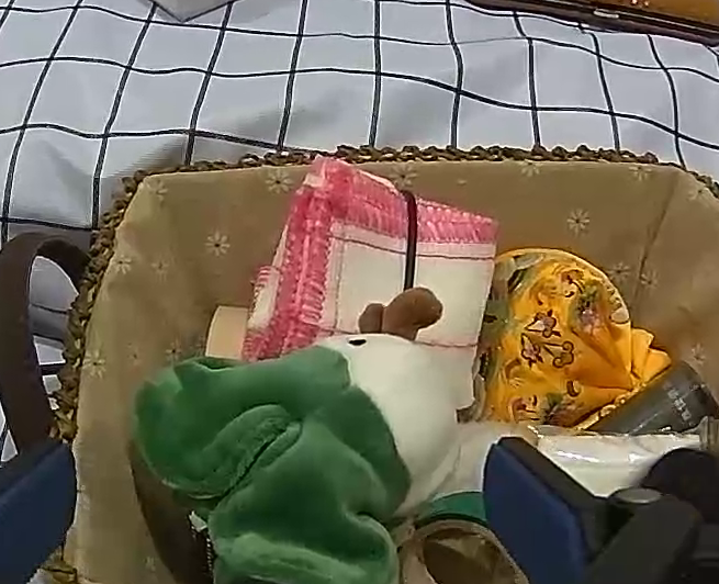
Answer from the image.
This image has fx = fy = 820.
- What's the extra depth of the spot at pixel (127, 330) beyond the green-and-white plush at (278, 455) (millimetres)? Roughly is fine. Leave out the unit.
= 60
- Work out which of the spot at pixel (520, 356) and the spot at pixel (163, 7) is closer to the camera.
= spot at pixel (520, 356)
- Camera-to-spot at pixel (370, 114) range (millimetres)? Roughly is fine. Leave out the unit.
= 315
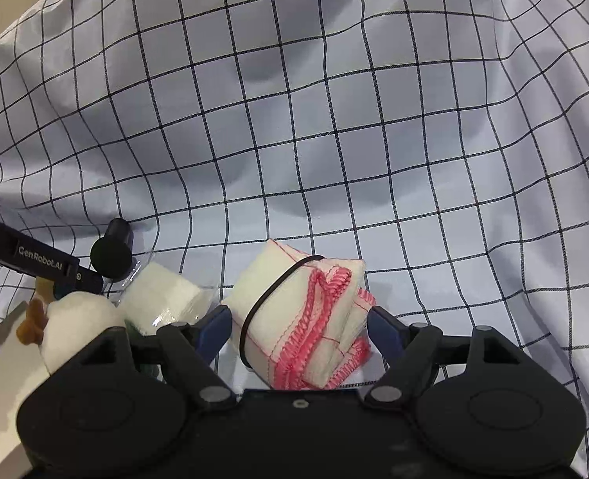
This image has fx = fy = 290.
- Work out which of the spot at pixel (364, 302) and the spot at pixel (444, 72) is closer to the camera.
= spot at pixel (364, 302)
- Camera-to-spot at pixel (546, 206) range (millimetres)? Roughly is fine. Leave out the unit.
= 149
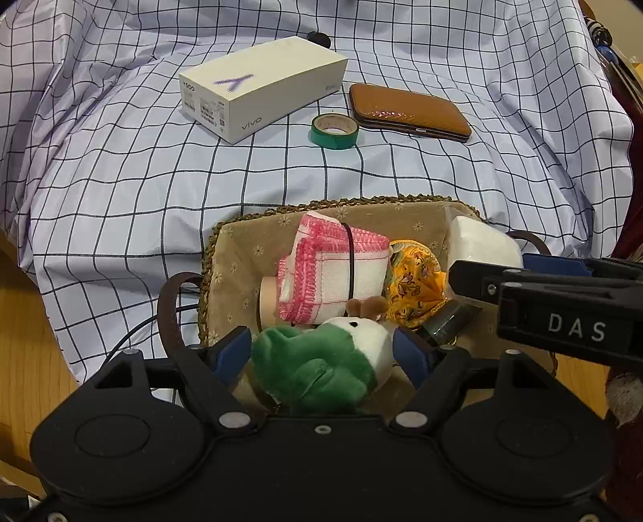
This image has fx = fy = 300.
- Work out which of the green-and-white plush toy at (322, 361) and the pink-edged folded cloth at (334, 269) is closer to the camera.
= green-and-white plush toy
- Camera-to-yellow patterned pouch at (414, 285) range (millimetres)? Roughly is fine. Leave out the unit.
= 241
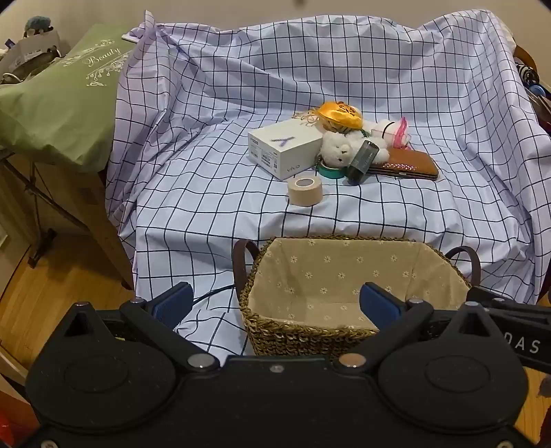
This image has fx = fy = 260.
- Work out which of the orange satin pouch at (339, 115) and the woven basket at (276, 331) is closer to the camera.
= woven basket
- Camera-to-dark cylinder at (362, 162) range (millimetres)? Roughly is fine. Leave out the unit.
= 368
